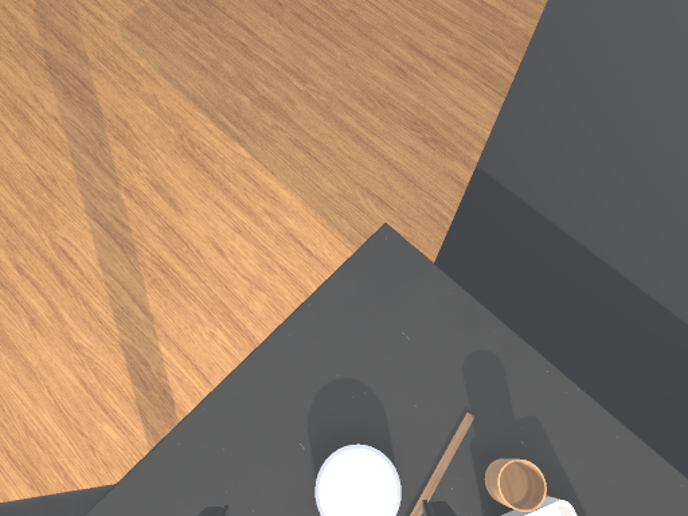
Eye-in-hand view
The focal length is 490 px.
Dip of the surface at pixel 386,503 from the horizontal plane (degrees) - 0 deg
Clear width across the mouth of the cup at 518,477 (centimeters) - 4.2 cm
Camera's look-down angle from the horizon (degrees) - 69 deg
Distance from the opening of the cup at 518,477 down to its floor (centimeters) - 4.6 cm
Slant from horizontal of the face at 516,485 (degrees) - 0 deg
